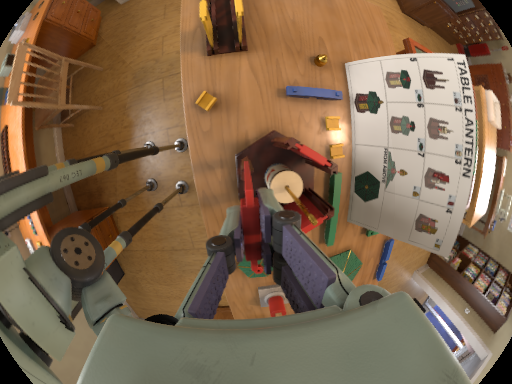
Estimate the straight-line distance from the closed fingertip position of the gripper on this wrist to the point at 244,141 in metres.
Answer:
0.28

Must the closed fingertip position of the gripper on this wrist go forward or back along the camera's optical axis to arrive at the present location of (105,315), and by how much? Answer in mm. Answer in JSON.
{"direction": "forward", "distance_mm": 24}

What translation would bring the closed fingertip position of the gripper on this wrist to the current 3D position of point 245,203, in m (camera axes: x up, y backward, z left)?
(0.017, 0.018, 0.003)

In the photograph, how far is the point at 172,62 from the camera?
3.003 feet

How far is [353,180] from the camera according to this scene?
15.85 inches

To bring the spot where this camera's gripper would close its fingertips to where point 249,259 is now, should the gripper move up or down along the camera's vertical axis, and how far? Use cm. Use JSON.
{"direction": "down", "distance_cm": 2.4}

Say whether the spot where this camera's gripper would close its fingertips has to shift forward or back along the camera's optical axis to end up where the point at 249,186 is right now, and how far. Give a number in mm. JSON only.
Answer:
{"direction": "back", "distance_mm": 18}

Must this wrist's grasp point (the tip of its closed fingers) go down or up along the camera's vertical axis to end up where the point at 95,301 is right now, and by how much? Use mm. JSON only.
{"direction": "down", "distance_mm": 145}

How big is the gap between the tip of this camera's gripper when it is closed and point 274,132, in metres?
0.26

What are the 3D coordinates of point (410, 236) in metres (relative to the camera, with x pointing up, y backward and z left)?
(-0.102, -0.289, -0.355)

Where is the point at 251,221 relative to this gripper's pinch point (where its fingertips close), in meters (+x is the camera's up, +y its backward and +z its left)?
(0.006, 0.018, -0.001)

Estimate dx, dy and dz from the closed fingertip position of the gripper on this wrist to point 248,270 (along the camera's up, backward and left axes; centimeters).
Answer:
(-19.2, -32.8, 1.7)

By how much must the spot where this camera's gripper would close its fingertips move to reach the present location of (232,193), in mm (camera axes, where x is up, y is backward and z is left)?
(21, -274, 50)

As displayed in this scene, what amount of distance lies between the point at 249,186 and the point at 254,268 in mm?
61

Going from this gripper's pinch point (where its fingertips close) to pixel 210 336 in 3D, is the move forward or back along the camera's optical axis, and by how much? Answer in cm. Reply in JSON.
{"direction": "back", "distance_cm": 10.0}

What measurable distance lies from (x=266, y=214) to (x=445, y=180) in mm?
384

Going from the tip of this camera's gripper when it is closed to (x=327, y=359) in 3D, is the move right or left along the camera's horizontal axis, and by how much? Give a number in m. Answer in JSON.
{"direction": "right", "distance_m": 0.017}

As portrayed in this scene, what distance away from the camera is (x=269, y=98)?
1.127 ft

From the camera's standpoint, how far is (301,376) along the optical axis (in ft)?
0.06
